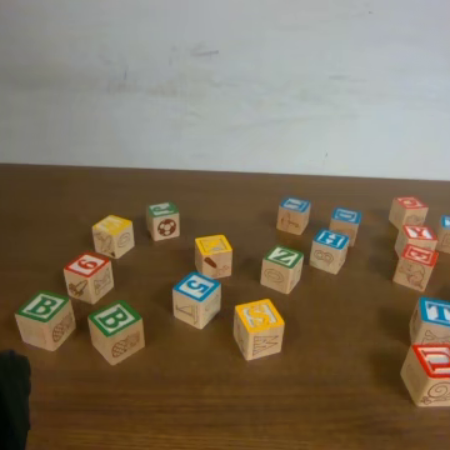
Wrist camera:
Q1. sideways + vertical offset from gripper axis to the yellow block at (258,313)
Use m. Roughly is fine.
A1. 0.02 to the right, 0.13 down

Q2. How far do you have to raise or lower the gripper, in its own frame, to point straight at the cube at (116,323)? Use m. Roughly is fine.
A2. 0.12 down

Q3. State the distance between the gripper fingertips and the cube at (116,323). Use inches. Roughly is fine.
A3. 9

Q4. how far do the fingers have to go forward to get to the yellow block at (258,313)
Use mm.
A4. 180

